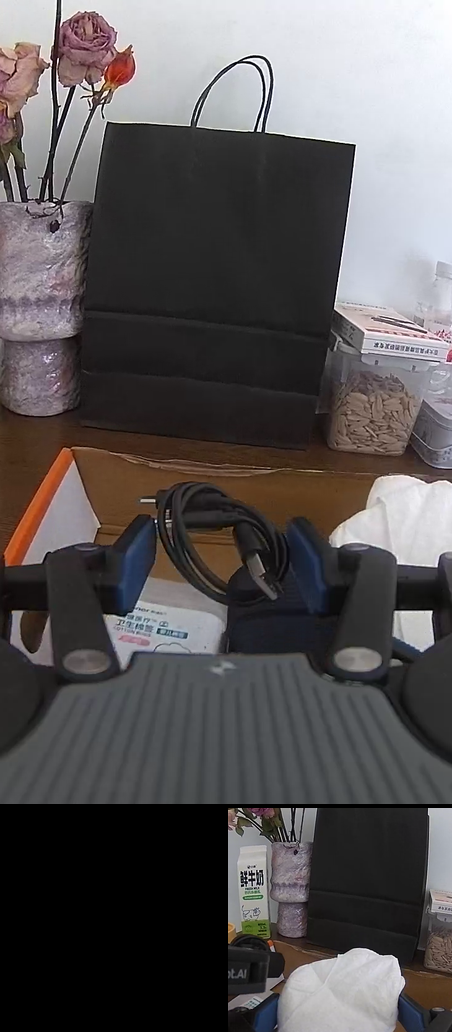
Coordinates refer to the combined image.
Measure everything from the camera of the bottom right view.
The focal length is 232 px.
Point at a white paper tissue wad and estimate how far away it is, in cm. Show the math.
Position in the image: (339, 998)
Endpoints: (277, 1011), (398, 1001)
Size in pixels = √((398 - 277)² + (1011 - 1001)²) = 121 px
Real size ≈ 6.4 cm
Distance from the camera = focal length · real size / size in pixels = 232 · 6.4 / 121 = 12.3 cm
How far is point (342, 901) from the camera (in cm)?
49.6
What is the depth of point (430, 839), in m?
0.472
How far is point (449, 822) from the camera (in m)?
0.439
